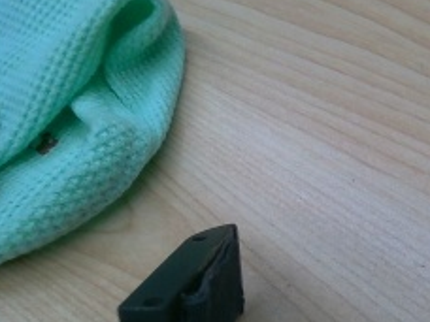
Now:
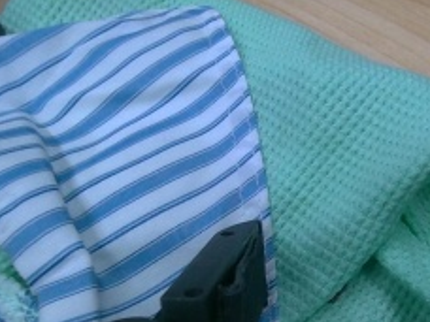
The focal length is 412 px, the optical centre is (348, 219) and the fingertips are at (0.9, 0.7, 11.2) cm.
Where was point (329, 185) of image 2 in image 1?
[31, 49]
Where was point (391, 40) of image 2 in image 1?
out of view
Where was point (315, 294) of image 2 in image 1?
[12, 135]
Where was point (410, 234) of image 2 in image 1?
[113, 96]
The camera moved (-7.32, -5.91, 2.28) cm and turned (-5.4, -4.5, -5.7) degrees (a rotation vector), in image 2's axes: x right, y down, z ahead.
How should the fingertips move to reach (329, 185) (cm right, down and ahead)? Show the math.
In image 1: (31, 49)
Lens distortion: small
With the camera's turn undone = (31, 49) rotated by (5.4, 4.5, 5.7) degrees = (86, -17)
Parallax in x = 86 − 329 = -243 px
Pixels from centre = 86 − 348 = -262 px
Depth = (focal length × move right − pixels from centre × move ahead) ÷ parallax = (412 × (-7.32) − (-262) × 2.28) ÷ (-243) = (-3015.84 − (-597.36)) ÷ (-243) = -2418.48 ÷ (-243) = 10.0 cm
Right of the camera = (x − centre x) × depth ÷ focal length = (329 − 348) × 10.0 ÷ 412 = -0.5 cm
Down from the camera = (y − centre y) × depth ÷ focal length = (185 − 219) × 10.0 ÷ 412 = -0.8 cm
Offset = (right, down, depth) − fingertips = (-0.5, -0.8, 10.0) − (0.9, 0.7, 11.2) = (-1.4, -1.5, -1.2) cm
Would the fingertips close on that exact spot? no
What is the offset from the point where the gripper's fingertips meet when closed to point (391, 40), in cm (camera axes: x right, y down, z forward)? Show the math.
In image 1: out of view, so can't triangulate
Estimated depth ≈ 14.6 cm
Right of the camera = (x − centre x) × depth ÷ focal length = (391 − 348) × 14.6 ÷ 412 = 1.5 cm
Down from the camera = (y − centre y) × depth ÷ focal length = (40 − 219) × 14.6 ÷ 412 = -6.3 cm
Offset = (right, down, depth) − fingertips = (1.5, -6.3, 14.6) − (0.9, 0.7, 11.2) = (0.6, -7.0, 3.4) cm
Would the fingertips close on that exact spot? no
